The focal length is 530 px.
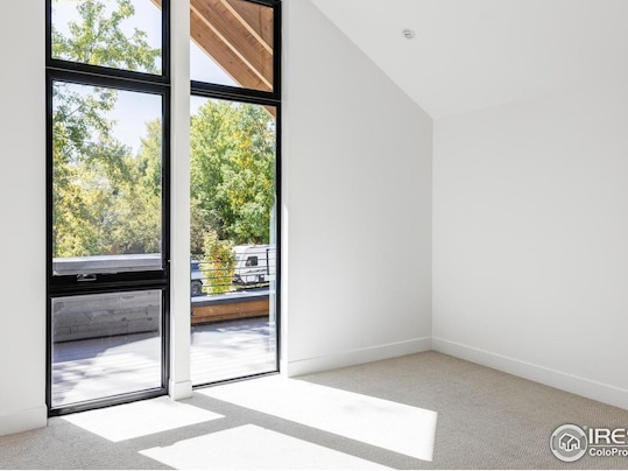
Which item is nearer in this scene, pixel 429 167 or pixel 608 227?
pixel 608 227

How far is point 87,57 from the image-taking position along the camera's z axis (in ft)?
11.4

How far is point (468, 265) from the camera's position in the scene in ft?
15.3

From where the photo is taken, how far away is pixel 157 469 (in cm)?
267

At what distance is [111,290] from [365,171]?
2273 millimetres

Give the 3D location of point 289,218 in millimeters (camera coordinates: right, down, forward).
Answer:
(-193, -133, 4174)

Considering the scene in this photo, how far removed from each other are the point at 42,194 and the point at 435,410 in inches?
111

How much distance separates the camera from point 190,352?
12.7 ft

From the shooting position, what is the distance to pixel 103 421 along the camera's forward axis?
329 centimetres

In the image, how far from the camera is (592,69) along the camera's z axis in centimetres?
356

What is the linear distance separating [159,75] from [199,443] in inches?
96.5

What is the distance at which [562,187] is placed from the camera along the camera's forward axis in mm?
3872

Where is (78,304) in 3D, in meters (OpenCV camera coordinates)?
(-1.54, 0.45, 3.47)

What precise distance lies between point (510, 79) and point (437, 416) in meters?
2.55

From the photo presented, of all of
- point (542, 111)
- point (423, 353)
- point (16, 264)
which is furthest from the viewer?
point (423, 353)

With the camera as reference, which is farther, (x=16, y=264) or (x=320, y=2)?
(x=320, y=2)

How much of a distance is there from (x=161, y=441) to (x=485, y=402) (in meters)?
2.13

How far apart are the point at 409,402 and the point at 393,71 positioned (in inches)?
109

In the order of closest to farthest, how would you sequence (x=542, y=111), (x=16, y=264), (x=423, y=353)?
(x=16, y=264) → (x=542, y=111) → (x=423, y=353)

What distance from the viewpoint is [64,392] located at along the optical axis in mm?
3454

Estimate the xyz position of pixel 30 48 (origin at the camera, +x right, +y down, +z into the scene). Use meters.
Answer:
(-1.70, -1.12, 3.18)

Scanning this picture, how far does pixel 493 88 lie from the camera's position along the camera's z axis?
4211 millimetres

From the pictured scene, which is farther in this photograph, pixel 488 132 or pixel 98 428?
pixel 488 132
